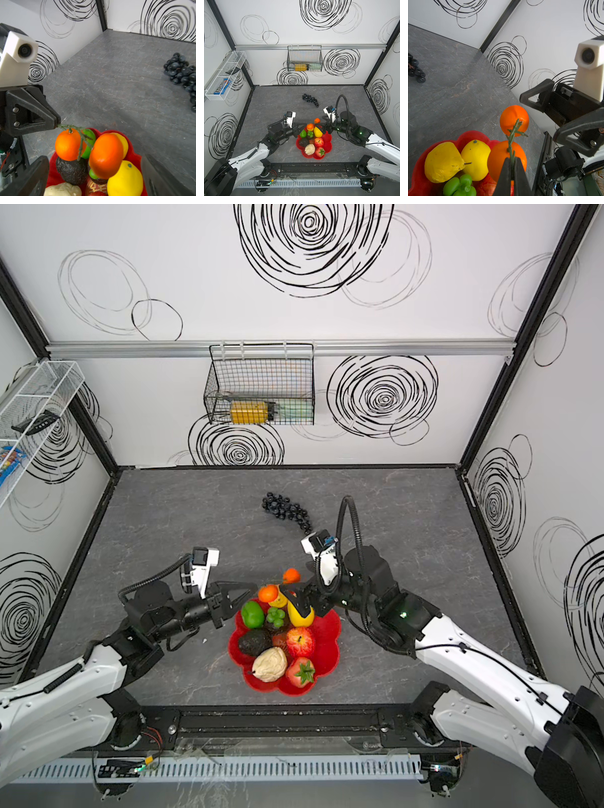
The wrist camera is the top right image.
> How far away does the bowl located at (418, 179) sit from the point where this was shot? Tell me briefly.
The distance between the lens and the bowl located at (418, 179) is 16.4 centimeters.
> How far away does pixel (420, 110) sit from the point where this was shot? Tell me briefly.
The distance between the lens and pixel (420, 110) is 27.3 centimeters.
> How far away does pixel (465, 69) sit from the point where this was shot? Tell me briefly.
The distance between the lens and pixel (465, 69) is 51.6 centimeters.
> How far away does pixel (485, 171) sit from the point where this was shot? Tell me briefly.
The distance between the lens and pixel (485, 171) is 21.8 centimeters.
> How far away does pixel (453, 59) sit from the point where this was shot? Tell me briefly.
The distance between the lens and pixel (453, 59) is 50.1 centimeters.
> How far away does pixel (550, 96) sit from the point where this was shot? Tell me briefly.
The distance between the lens and pixel (550, 96) is 22.3 centimeters.
